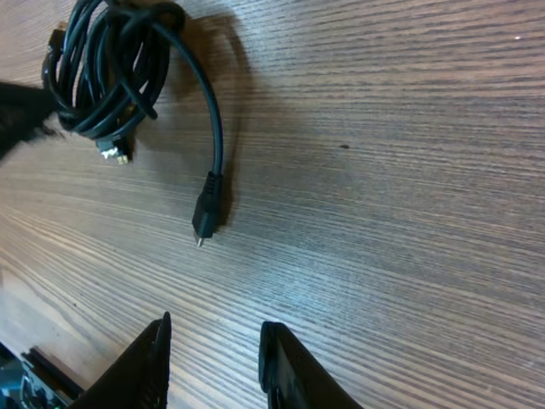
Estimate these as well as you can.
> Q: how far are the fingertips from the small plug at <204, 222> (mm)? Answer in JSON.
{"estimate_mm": 146}
